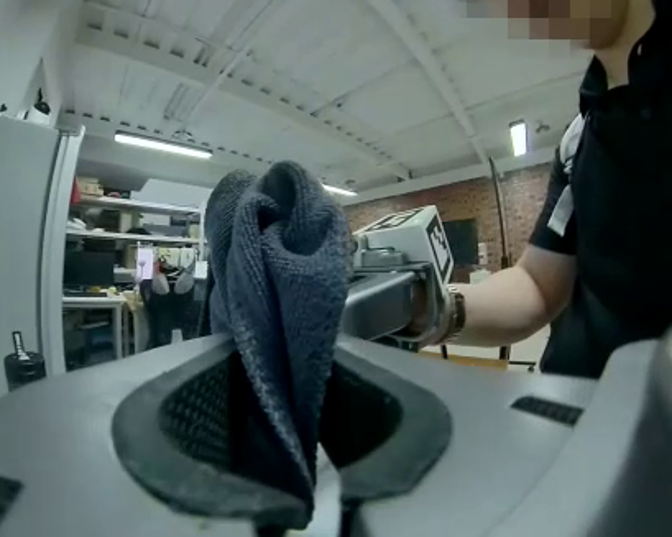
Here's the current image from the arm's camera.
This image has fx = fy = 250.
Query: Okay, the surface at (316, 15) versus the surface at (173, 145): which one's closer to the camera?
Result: The surface at (316, 15)
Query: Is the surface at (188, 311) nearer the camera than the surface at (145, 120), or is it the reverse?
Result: The surface at (188, 311)
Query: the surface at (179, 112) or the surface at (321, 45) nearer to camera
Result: The surface at (321, 45)
